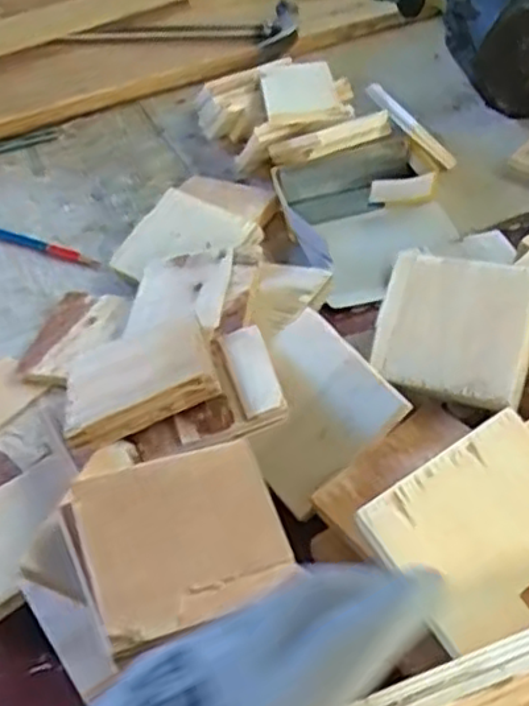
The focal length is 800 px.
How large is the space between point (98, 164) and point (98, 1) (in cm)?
21.5

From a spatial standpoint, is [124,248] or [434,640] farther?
[124,248]

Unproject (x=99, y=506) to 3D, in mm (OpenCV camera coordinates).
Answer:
(-79, 73, 394)

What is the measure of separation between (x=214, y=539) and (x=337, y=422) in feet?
0.36

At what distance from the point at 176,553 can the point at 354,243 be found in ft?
1.09

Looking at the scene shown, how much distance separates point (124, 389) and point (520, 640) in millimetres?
248

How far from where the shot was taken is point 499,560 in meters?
0.35

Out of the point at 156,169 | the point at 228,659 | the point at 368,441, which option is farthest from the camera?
the point at 156,169

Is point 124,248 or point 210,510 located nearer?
point 210,510

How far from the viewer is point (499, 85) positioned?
0.71m

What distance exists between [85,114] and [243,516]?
1.737 feet

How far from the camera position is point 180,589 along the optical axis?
1.212ft

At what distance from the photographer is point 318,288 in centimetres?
55.9

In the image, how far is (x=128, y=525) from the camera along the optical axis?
393mm

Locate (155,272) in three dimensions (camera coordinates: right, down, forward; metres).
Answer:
(-0.077, -0.057, 0.571)

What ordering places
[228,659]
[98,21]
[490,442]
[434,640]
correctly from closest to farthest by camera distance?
1. [228,659]
2. [434,640]
3. [490,442]
4. [98,21]

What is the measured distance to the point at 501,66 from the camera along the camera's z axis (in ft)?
2.30

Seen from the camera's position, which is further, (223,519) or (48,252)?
(48,252)

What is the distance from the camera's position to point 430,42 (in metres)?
0.87

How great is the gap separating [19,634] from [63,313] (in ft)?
0.77

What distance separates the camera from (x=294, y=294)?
21.98 inches

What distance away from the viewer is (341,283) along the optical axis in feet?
2.01

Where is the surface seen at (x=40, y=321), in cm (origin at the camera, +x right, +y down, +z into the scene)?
(-16.3, -2.4, 59.9)
